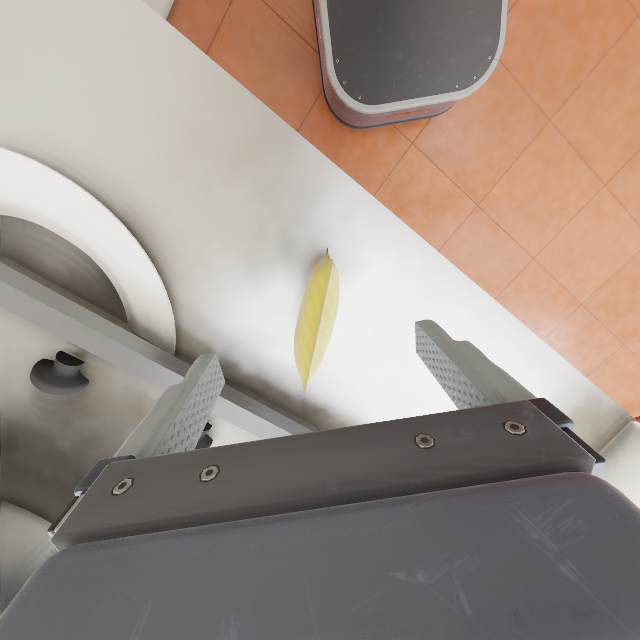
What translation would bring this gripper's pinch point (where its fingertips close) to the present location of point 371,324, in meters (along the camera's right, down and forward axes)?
(0.051, -0.014, 0.116)

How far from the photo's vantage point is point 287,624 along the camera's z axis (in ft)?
0.13

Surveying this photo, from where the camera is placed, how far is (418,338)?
15.6 centimetres

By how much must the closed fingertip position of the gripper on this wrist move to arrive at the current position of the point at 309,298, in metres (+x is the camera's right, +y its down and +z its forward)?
(-0.006, -0.034, 0.048)

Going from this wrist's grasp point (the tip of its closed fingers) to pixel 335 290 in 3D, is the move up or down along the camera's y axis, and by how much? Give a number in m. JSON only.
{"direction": "up", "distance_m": 0.040}

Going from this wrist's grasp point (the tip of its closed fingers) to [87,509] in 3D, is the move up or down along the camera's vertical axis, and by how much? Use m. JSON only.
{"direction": "down", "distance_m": 0.023}

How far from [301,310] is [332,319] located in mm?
25

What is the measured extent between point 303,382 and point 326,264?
9.5cm

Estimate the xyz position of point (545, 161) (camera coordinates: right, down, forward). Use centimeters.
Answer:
(86.3, -60.7, 109.9)

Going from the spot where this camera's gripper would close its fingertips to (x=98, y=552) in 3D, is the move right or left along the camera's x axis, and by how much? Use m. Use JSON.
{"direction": "left", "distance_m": 0.040}

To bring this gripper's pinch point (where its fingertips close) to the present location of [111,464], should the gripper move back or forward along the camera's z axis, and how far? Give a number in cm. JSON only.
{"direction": "back", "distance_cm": 8.9}

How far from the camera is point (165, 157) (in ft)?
0.72

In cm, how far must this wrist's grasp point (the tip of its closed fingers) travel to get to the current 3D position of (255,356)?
13.9

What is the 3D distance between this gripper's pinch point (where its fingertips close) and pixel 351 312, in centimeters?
11.7

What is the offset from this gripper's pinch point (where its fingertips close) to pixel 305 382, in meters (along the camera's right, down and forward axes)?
(-0.010, 0.031, 0.062)

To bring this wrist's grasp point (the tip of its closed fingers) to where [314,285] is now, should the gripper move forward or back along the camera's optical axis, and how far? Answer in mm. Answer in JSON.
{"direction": "forward", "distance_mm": 44}

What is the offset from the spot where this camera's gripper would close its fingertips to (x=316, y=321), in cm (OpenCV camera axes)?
(-0.1, -1.7, 4.6)

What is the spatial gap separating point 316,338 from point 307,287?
40 mm

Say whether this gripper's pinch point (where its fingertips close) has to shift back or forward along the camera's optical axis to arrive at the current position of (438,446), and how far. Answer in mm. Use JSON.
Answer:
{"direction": "back", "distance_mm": 99}

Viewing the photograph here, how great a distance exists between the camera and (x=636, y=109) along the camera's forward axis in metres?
1.05
